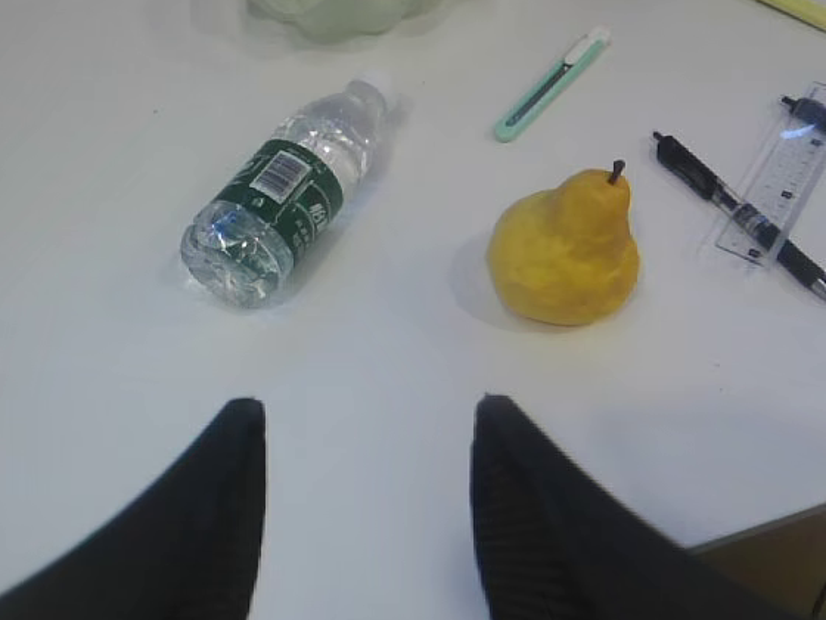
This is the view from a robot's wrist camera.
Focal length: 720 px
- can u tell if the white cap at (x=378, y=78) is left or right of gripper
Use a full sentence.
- Relative to the end effector, the white cap at (x=378, y=78) falls on the right.
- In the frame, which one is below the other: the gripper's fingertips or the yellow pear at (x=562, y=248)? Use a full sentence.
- The gripper's fingertips appear below the yellow pear at (x=562, y=248) in the frame.
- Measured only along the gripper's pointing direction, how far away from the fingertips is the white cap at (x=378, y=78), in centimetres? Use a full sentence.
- The forward distance from the fingertips along the tool axis to the white cap at (x=378, y=78) is 37.4 cm.
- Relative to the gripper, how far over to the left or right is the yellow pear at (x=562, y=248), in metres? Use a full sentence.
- For the fingers to line up with the yellow pear at (x=562, y=248), the hand should shift 0.095 m right.
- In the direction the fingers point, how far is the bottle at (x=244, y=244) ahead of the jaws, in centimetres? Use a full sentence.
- Counting only the direction the gripper points, the bottle at (x=244, y=244) is ahead of the jaw tips by 25.6 cm.
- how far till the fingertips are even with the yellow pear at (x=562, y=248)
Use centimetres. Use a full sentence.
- Along where the gripper points, the separation between its tips and the yellow pear at (x=562, y=248) is 22.5 cm.
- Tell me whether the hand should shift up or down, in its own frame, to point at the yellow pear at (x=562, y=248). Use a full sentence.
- In gripper coordinates, the vertical direction toward the yellow pear at (x=562, y=248) is down.
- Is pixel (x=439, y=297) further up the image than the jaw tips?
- Yes.
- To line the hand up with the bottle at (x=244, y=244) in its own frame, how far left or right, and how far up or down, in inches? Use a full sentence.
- The sideways and vertical offset from the gripper's axis to the bottle at (x=244, y=244) is 2.5 in left and 2.2 in down.
